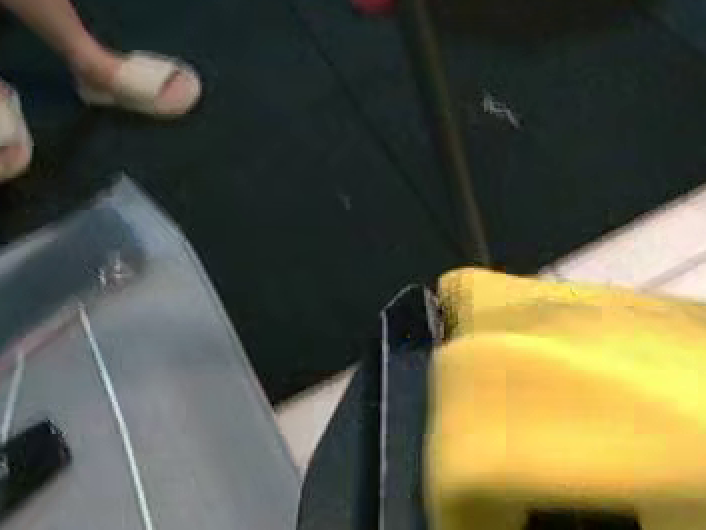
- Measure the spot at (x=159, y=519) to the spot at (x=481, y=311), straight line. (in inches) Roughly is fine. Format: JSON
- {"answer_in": 20}
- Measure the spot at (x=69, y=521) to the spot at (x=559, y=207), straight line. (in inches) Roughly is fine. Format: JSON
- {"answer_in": 27}
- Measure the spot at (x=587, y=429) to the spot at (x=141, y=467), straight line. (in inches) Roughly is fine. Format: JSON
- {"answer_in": 22}
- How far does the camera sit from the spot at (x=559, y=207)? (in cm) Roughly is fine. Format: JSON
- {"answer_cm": 103}
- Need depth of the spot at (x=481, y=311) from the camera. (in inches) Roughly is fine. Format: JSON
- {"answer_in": 3}
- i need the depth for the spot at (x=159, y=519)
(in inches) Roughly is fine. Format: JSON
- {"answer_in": 22}
